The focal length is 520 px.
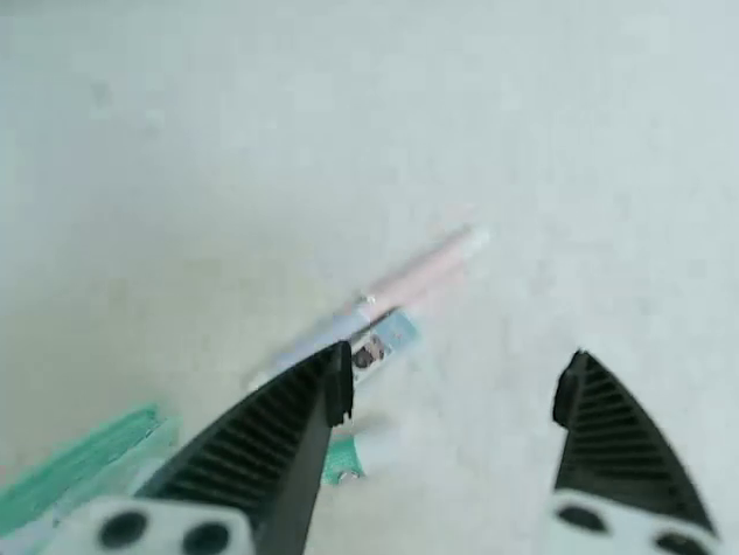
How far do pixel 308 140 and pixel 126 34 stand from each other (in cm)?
12.7

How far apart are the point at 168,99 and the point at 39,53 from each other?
89 millimetres

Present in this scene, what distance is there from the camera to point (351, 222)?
273 millimetres

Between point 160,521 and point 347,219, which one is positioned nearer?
point 160,521

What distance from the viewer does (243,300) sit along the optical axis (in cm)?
27.7

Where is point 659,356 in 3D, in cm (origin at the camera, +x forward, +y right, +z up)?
(24.3, 13.5, -3.7)

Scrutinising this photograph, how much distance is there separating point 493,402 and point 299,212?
5.41 inches

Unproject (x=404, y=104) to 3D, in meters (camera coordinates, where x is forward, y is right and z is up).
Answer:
(0.276, 0.018, 0.091)

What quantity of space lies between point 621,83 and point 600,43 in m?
0.02

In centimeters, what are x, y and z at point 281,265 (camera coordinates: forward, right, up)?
(27.6, -4.6, 0.6)

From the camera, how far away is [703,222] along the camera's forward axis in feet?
0.81

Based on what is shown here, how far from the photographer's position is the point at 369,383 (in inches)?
10.32

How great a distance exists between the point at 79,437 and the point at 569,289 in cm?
26.4

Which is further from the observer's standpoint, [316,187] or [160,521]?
[316,187]

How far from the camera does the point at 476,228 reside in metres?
0.26

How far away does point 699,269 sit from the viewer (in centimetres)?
24.4

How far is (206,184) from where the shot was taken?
28.7 cm

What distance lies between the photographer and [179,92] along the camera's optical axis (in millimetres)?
295

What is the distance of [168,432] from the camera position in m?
0.28

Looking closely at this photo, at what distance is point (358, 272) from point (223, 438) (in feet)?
0.58

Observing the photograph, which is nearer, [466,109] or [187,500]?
[187,500]
